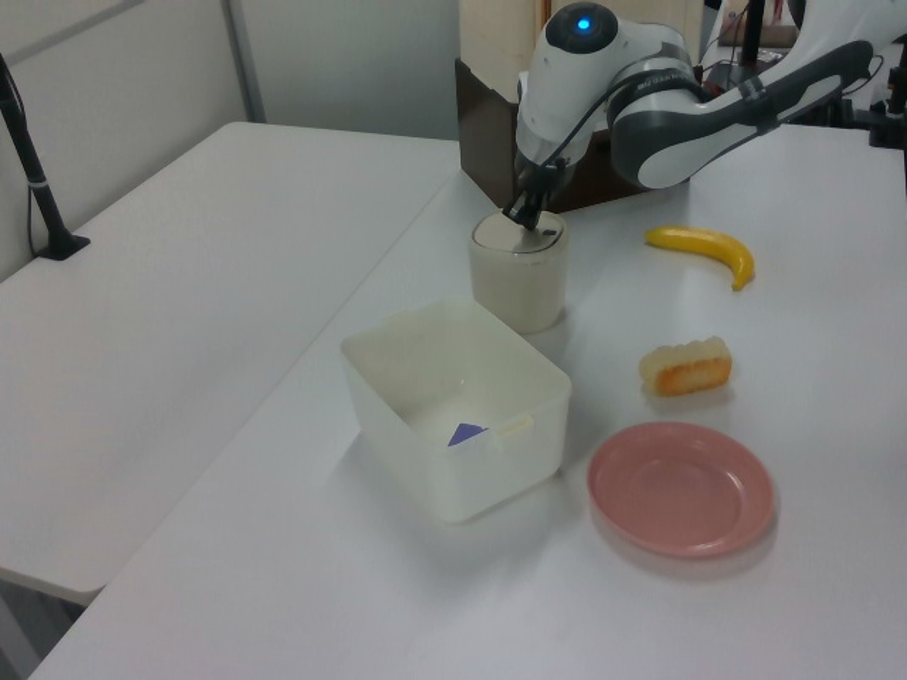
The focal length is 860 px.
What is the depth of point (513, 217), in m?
1.090
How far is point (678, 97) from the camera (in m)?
0.878
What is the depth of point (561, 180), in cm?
104.9
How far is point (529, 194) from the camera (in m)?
1.074
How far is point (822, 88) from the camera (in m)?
0.841
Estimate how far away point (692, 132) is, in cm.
86.0
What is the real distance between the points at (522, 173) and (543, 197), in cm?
5.3
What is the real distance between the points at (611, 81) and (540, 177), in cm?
15.8
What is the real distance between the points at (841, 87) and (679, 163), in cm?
16.8
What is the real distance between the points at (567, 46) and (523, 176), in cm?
21.6
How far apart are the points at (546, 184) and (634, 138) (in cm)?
18.9
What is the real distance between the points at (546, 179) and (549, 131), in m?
0.090
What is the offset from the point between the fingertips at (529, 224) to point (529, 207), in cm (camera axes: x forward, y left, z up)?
-4.8, 0.4, 1.6
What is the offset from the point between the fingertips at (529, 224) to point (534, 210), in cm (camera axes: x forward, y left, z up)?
-6.4, -0.2, 1.0
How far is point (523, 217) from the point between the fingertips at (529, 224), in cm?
10.0
